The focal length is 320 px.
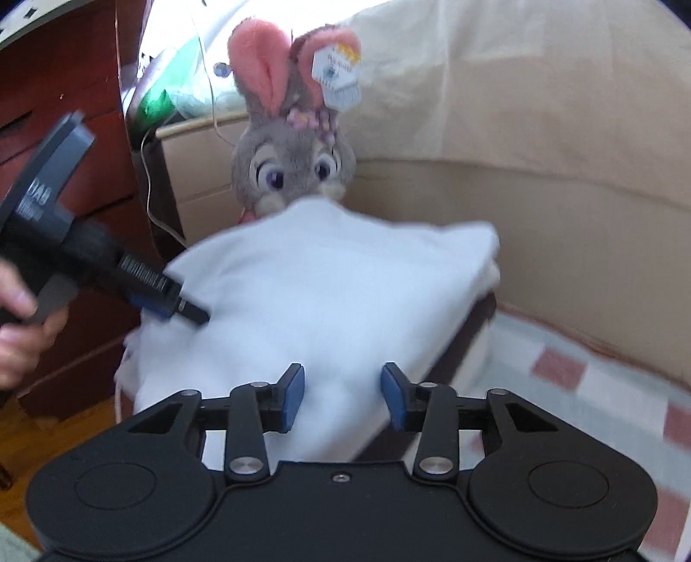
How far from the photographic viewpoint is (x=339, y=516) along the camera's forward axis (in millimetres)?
43

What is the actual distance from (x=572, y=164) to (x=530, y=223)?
11.2cm

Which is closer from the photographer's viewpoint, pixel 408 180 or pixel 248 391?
pixel 248 391

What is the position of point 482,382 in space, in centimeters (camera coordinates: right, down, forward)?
(16.8, 10.5, 34.1)

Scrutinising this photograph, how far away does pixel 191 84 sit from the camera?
1.792ft

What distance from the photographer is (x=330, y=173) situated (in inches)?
19.05

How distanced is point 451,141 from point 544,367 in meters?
0.356

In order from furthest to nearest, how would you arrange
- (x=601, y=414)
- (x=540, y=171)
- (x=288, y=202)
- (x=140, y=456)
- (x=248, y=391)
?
(x=288, y=202) > (x=540, y=171) > (x=601, y=414) > (x=248, y=391) > (x=140, y=456)

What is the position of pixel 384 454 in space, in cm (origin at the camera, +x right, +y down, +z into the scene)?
(3.0, 10.8, 19.3)

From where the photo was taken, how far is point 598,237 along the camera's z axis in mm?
306

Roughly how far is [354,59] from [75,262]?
39.0cm

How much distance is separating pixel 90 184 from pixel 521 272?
636 mm

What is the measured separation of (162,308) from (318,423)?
11.9 centimetres

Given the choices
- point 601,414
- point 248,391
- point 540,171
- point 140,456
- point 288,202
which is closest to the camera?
point 140,456

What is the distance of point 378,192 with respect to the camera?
0.612 meters

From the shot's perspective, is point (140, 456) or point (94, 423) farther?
point (94, 423)

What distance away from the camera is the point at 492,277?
29.8 cm

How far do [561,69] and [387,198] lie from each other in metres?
0.407

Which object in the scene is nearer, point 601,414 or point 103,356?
point 601,414

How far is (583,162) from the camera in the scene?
28.6 cm

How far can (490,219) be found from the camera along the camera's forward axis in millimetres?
440

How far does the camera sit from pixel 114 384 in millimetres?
409

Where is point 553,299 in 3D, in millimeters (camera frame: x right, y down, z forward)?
(313, 9, 393)
